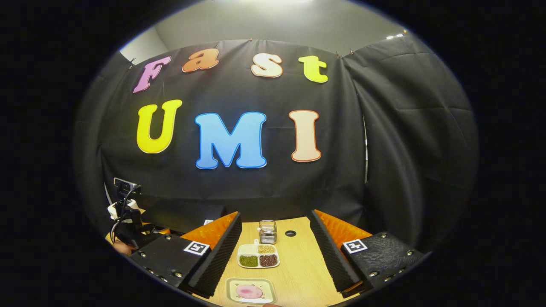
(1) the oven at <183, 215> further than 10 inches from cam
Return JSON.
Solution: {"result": true}
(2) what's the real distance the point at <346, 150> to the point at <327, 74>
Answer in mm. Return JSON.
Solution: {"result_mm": 616}
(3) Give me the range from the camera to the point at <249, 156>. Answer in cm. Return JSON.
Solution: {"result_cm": 66.1}
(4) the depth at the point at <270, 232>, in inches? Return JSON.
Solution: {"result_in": 20.3}
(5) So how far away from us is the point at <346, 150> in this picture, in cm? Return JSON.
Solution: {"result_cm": 76.0}
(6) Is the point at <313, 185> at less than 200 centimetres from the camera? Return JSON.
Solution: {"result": true}
